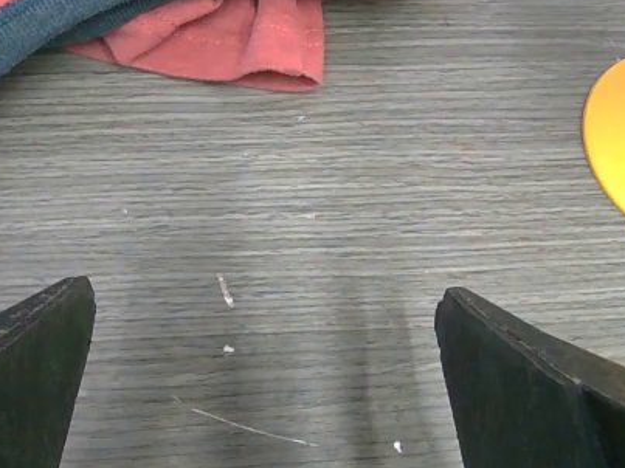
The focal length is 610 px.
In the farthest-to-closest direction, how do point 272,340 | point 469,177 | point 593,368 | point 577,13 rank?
point 577,13, point 469,177, point 272,340, point 593,368

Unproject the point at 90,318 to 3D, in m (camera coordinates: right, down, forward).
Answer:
(-0.055, 0.021, 0.147)

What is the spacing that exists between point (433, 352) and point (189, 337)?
0.237 feet

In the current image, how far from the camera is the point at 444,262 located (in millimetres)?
193

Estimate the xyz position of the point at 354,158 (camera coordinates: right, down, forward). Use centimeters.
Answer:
(1.3, -2.5, 20.1)

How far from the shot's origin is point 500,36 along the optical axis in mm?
221

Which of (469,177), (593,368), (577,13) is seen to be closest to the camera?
(593,368)

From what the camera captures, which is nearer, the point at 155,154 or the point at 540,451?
the point at 540,451

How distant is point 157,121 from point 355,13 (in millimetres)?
81

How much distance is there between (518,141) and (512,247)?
0.038 m

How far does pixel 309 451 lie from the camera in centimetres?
17.2

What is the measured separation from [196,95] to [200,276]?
0.205 feet

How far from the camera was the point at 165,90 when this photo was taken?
0.201 metres

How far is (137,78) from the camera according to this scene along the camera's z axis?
7.92 inches

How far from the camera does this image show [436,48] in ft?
0.712

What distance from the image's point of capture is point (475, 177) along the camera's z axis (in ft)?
0.666

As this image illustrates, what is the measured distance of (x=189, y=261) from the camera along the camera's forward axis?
0.184 metres

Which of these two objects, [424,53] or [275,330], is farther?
[424,53]

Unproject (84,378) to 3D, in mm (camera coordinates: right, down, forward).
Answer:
(-66, 42, 171)

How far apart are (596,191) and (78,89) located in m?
0.176

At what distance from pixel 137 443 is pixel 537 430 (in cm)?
11.3

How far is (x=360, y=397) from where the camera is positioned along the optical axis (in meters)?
0.178
